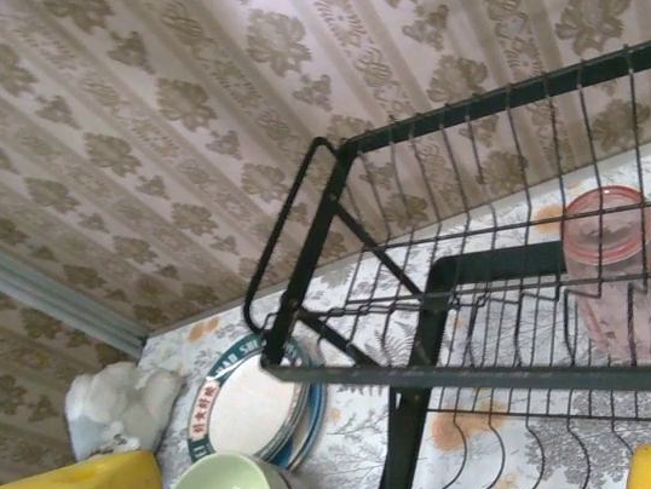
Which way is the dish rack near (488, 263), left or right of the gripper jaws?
right
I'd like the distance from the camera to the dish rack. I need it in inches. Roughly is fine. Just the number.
20
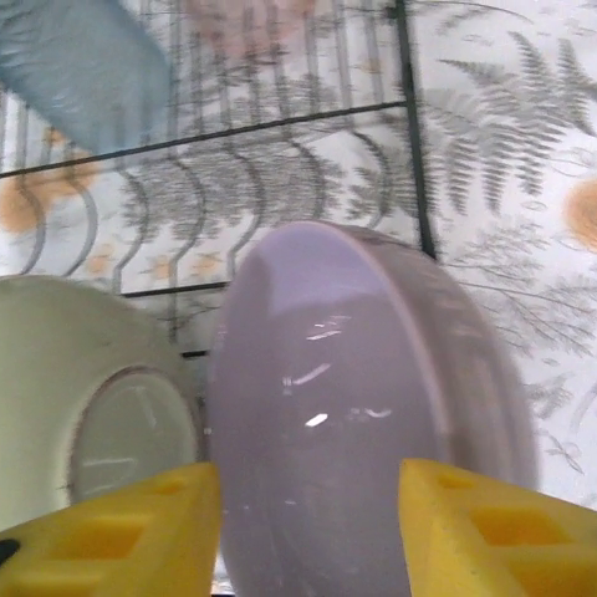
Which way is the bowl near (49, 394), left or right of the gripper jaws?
left
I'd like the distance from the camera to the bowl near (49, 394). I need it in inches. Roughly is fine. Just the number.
6
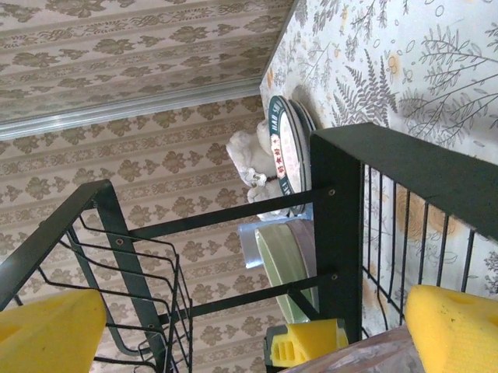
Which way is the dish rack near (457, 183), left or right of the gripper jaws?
right
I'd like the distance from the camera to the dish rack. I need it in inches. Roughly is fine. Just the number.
5
